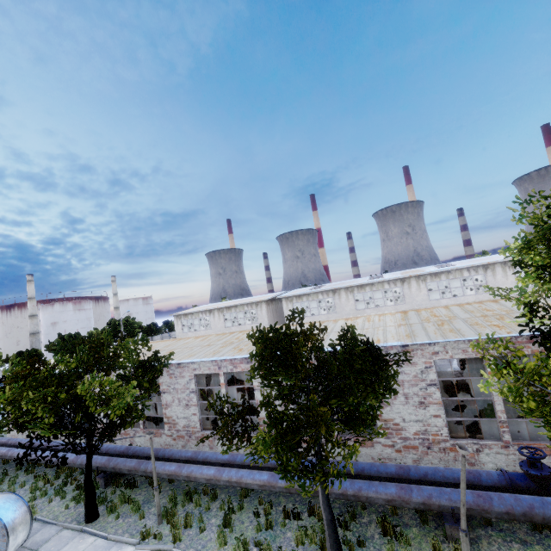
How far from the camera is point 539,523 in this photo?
7.15 meters

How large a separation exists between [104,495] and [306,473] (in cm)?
1234

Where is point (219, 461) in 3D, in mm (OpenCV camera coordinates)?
(-2464, 8108, 12039)

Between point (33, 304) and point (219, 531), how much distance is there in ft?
299

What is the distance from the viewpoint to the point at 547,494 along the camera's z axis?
7.85 metres

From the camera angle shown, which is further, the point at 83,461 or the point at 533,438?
the point at 83,461

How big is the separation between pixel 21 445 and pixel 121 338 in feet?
16.5

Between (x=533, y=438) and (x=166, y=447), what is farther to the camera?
(x=166, y=447)

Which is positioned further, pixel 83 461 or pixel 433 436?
pixel 83 461

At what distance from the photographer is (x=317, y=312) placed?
5172 cm

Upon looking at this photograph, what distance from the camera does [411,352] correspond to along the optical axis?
11344 mm

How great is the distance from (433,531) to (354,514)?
2326mm

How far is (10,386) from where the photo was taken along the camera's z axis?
10.2 meters

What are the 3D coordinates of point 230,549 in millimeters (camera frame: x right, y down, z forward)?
(-1410, 8553, 8594)

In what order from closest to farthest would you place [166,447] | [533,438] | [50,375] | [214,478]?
[50,375] < [214,478] < [533,438] < [166,447]

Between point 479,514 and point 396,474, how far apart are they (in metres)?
2.32

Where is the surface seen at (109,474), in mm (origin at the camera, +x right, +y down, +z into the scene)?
(-8159, 9812, 13562)

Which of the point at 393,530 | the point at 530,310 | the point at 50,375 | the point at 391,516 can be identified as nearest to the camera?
the point at 530,310

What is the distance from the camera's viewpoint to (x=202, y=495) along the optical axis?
11648 millimetres

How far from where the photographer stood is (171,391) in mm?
16062

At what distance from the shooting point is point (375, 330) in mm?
14039

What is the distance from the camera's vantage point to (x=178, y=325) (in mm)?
44062

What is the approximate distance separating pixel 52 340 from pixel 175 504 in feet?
299
